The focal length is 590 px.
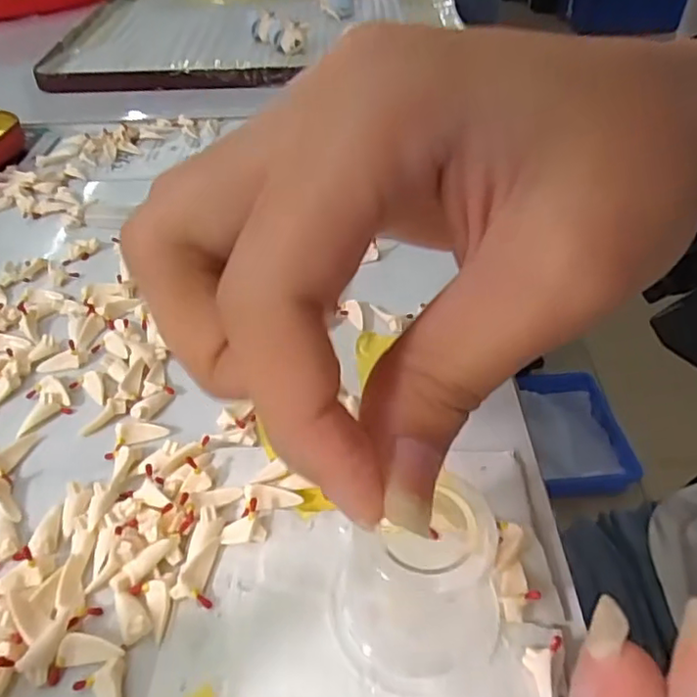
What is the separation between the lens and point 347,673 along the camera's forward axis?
13.0 centimetres

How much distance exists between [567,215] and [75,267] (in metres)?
0.218

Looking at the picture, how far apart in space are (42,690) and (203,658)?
3.6cm

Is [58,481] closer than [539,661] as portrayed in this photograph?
No

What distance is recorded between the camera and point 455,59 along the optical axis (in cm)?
8.9

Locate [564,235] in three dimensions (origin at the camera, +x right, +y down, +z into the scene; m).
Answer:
(0.034, -0.018, 0.093)

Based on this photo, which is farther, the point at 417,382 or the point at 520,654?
the point at 520,654

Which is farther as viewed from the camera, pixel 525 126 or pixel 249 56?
pixel 249 56

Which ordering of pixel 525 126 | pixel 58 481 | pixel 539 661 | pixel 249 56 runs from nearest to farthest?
pixel 525 126 < pixel 539 661 < pixel 58 481 < pixel 249 56

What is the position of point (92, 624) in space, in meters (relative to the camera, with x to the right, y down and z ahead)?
(-0.061, 0.065, 0.145)

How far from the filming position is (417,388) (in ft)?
0.350

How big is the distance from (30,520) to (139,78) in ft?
1.046

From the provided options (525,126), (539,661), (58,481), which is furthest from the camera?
(58,481)

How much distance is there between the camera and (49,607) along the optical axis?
0.470 feet

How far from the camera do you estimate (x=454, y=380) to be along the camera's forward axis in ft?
0.344

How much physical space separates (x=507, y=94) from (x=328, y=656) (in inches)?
4.59

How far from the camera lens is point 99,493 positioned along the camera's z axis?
163mm

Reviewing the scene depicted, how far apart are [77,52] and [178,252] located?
1.446 ft

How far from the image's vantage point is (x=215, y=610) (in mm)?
144

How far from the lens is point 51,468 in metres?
0.178

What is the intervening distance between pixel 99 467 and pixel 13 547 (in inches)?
1.18

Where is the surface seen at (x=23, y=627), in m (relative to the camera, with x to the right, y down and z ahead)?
(-0.074, 0.063, 0.138)

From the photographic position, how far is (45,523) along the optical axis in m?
0.162
